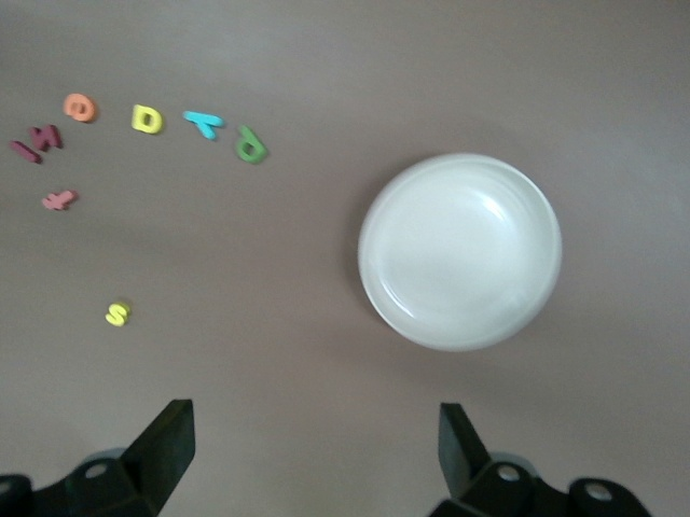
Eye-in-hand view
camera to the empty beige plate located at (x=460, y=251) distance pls Roughly 17.0 inches
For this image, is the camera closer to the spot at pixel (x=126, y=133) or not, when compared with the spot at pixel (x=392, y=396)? Yes
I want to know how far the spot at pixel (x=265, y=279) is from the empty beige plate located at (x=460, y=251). Roughly 8.2 inches
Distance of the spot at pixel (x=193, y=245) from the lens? Roughly 17.5 inches
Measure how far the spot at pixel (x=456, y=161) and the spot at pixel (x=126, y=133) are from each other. Roughly 12.9 inches
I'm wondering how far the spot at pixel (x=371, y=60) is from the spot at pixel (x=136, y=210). Roughly 11.2 inches
